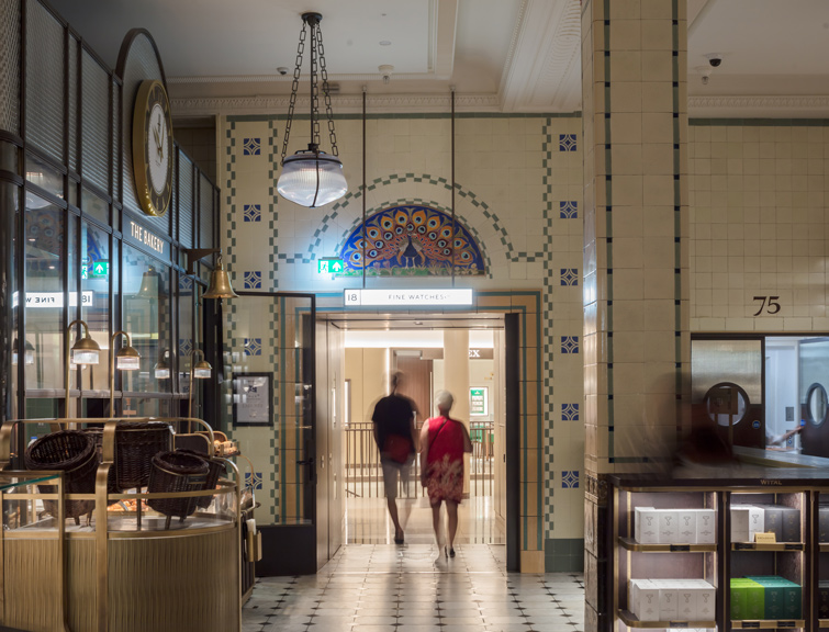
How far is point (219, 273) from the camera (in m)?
6.535
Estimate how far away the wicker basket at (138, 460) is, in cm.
352.3
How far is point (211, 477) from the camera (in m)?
3.680
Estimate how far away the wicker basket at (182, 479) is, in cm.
353.7
